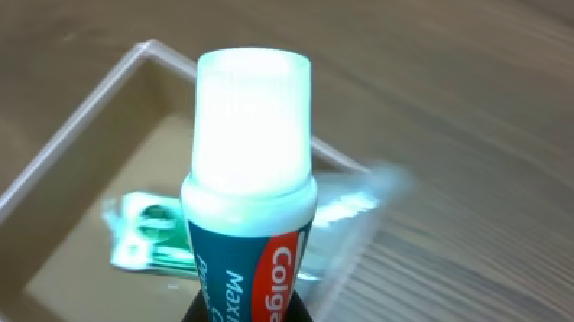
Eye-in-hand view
Estimate how far from the lens the point at (304, 211) is.
6.3 cm

The point at (195, 19): how much farther than the point at (140, 94)?
9.9 cm

The point at (272, 227) is how far from the point at (540, 215)?
39.0 cm

Can you tell how far the point at (540, 215) is from the camera?
39.2 cm

Quick one: the point at (181, 315) nearer the lens than the point at (450, 140)?
Yes

The point at (272, 227) is how far from the camera?
6.1 cm

